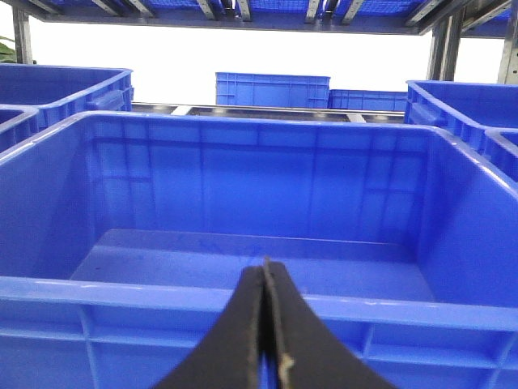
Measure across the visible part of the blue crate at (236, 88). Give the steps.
True span ≈ 42.1 cm
Edge pixels: (216, 88), (328, 92)
Apparent span = sqrt((328 - 216)^2 + (92 - 88)^2) = 112 px
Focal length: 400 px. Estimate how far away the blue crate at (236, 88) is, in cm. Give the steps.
Depth = focal length * true span / apparent span = 400 * 42.1 / 112 = 150.4 cm
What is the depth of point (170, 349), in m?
0.207
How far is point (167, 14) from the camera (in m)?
2.027
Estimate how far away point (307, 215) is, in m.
0.516
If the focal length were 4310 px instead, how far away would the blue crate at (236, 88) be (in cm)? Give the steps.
Depth = focal length * true span / apparent span = 4310 * 42.1 / 112 = 1620.1 cm
